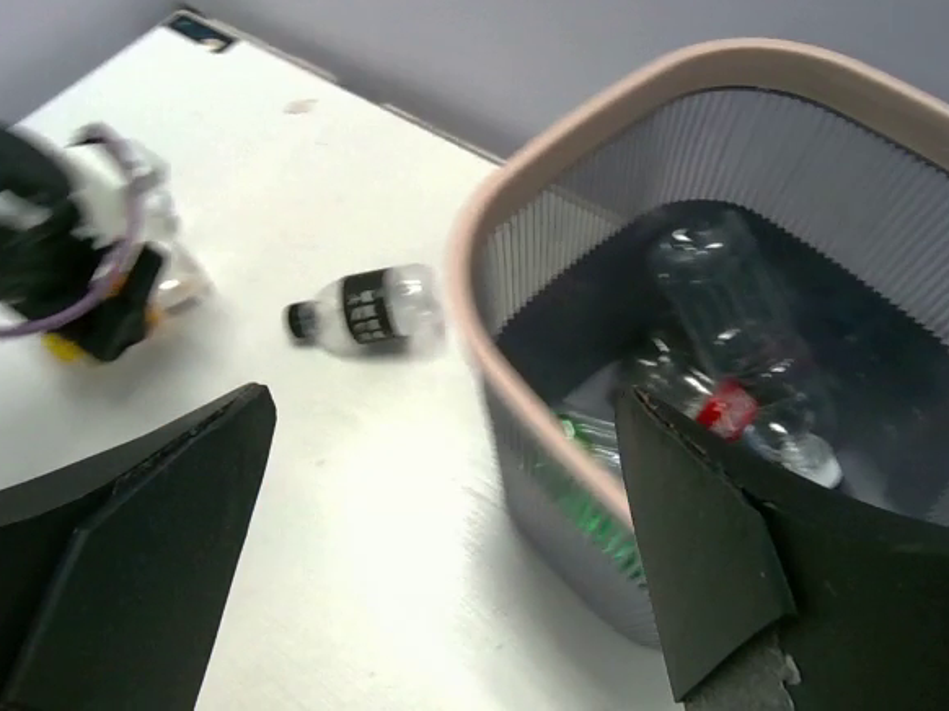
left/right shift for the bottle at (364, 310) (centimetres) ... 8.5 left
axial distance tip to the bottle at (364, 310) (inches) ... 10.5
